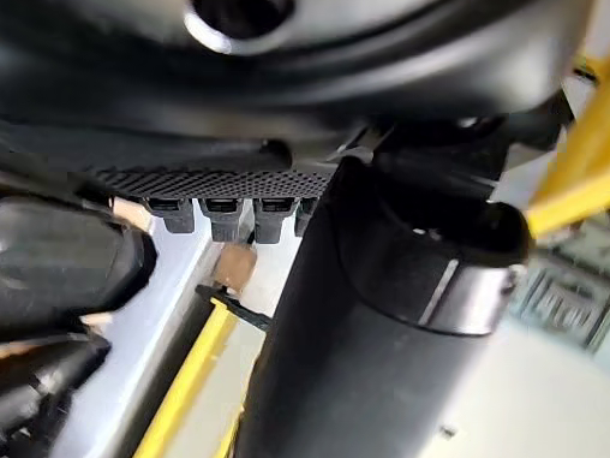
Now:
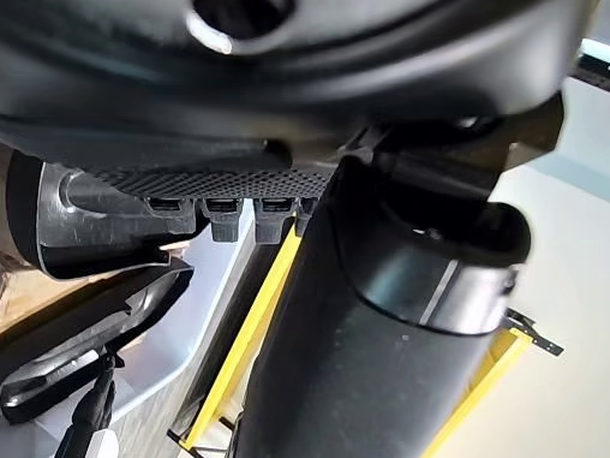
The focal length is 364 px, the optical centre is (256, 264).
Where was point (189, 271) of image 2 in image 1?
[105, 348]
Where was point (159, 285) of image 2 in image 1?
[71, 361]
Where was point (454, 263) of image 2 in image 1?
on the gripper
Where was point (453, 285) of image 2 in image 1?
on the gripper
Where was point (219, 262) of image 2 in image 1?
[141, 337]
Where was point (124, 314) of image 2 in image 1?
[30, 389]
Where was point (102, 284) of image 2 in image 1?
[8, 357]
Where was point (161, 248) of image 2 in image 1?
[82, 319]
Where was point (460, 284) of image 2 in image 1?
on the gripper
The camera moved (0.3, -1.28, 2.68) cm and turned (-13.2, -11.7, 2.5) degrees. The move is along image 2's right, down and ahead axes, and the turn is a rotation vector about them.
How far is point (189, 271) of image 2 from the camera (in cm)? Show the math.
Same point in image 1: (105, 348)
Lens distortion: small
Corrected for the turn = (105, 348) rotated by (13.2, 11.7, -2.5) degrees = (191, 265)
Shift in y = 265 - 271 = -6 px, too small to triangulate
Estimated depth ~ 56.5 cm
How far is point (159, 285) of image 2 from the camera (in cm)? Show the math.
Same point in image 1: (71, 361)
Lens distortion: small
Corrected for the turn = (71, 361) rotated by (13.2, 11.7, -2.5) degrees = (164, 276)
Shift in y = 276 - 285 = -9 px, too small to triangulate
Estimated depth ~ 50.9 cm
